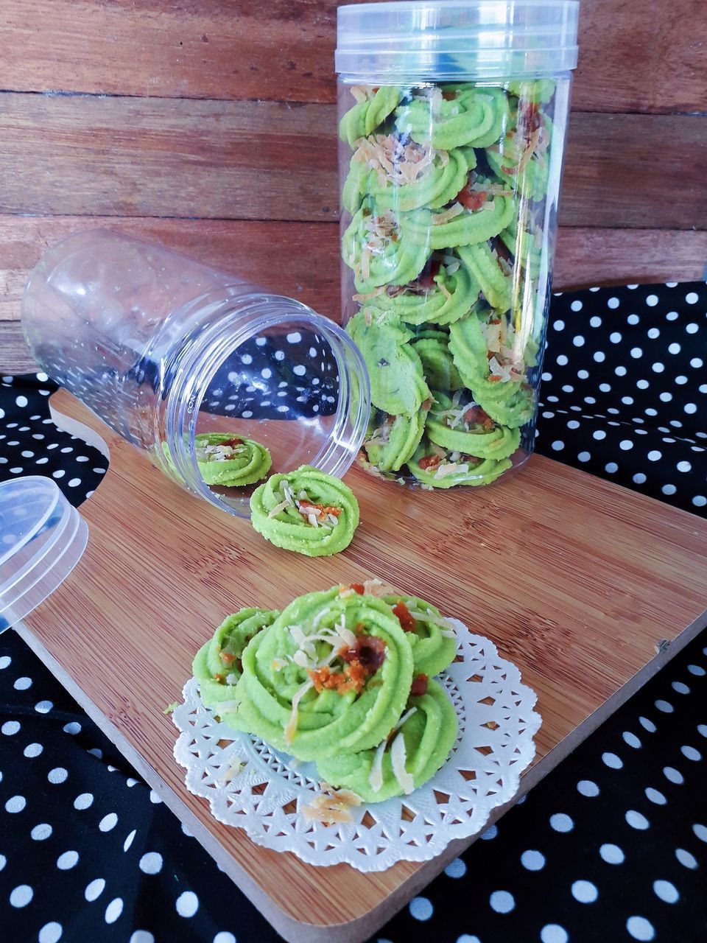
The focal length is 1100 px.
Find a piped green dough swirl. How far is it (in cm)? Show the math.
Position in the image: (325, 706)
Opposite edges: (238, 728), (401, 630)
Apparent size = sqrt((401 - 238)**2 + (728 - 630)**2) = 190 px
Real size ~ 5.2 cm
Distance from the camera = focal length * real size / apparent size = 1100 * 5.2 / 190 = 30.1 cm
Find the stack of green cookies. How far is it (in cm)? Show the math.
Position in the image: (447, 270)
Opposite edges: (444, 485), (450, 86)
Apparent size = sqrt((450 - 444)**2 + (485 - 86)**2) = 399 px
Real size ~ 14.5 cm
Distance from the camera = focal length * real size / apparent size = 1100 * 14.5 / 399 = 40.0 cm
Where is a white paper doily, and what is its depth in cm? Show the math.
Position in the image: (393, 818)
Opposite edges: (195, 795), (535, 747)
Apparent size = sqrt((535 - 195)**2 + (795 - 747)**2) = 343 px
Real size ~ 9.3 cm
Distance from the camera = focal length * real size / apparent size = 1100 * 9.3 / 343 = 29.8 cm
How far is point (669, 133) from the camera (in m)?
0.554
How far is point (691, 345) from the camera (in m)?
0.546
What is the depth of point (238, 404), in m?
0.506
